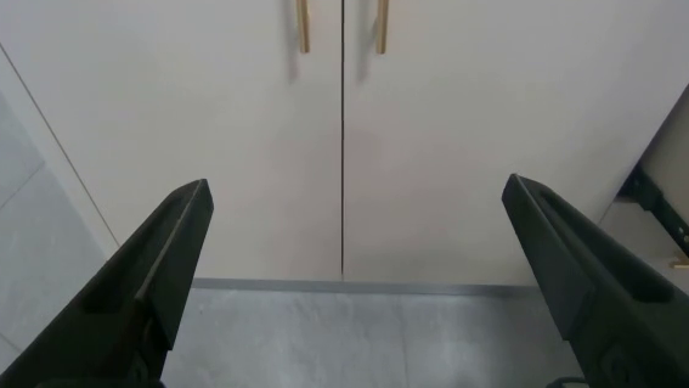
the surface at (11, 43) / the cabinet doors at (350, 117) distance (centimetres):
38.2
the surface at (102, 89) z distance from camera (centimetres):
45.1
the cabinet doors at (350, 117) distance from lens (centimetres):
47.8
